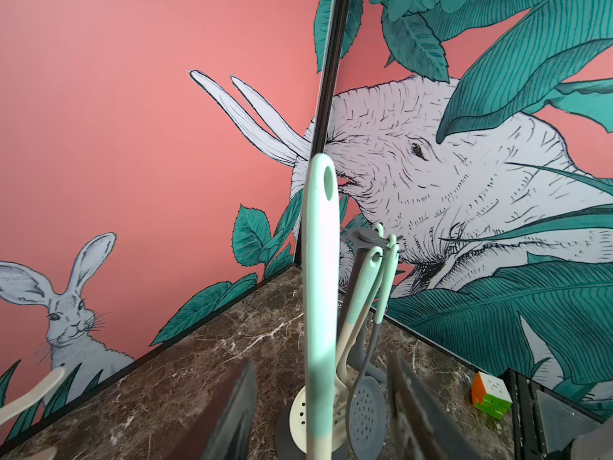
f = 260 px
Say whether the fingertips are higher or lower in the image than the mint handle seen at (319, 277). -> Lower
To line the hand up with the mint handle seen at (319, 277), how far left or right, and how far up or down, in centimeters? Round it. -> Left by 0 cm, then up by 5 cm
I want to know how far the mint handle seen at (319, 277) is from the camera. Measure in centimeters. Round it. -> 6 cm
